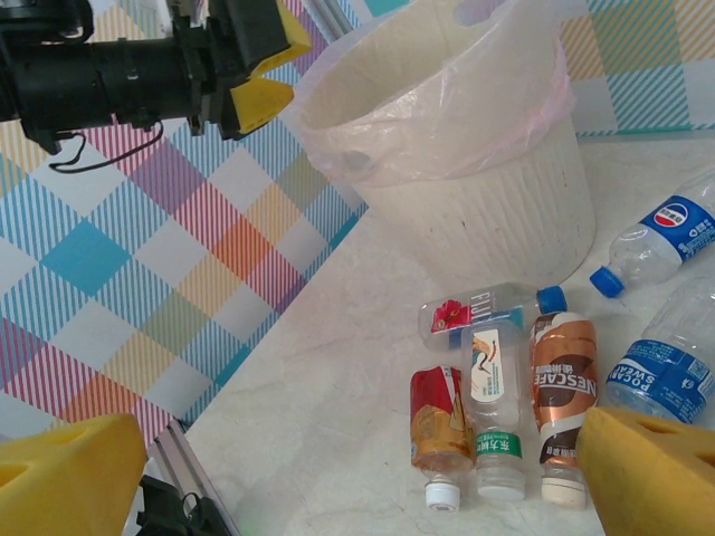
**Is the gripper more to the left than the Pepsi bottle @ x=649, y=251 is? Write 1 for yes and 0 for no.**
1

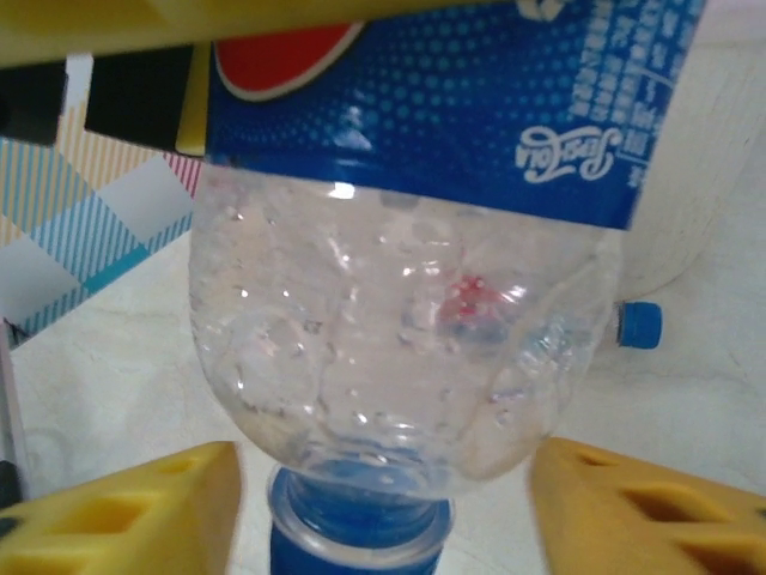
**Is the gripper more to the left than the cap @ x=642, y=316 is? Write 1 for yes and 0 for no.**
1

